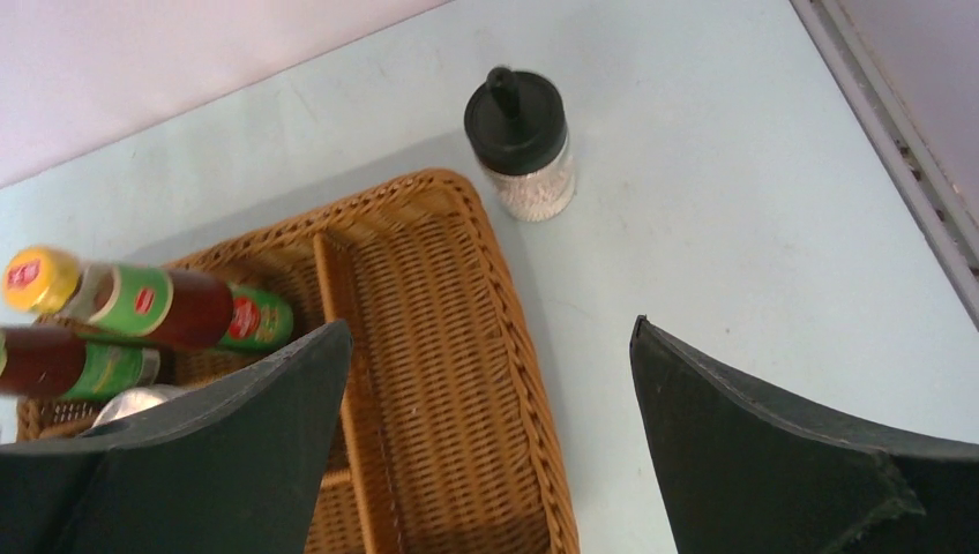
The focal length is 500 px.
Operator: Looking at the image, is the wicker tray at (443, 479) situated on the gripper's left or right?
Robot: Left
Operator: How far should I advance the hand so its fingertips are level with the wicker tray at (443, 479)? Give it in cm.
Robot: ~3.0 cm
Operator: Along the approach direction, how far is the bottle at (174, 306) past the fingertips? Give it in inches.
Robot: ~3.6 in
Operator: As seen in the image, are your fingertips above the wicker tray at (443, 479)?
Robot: Yes
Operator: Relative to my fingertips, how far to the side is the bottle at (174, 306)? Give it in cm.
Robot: Left: 18.8 cm
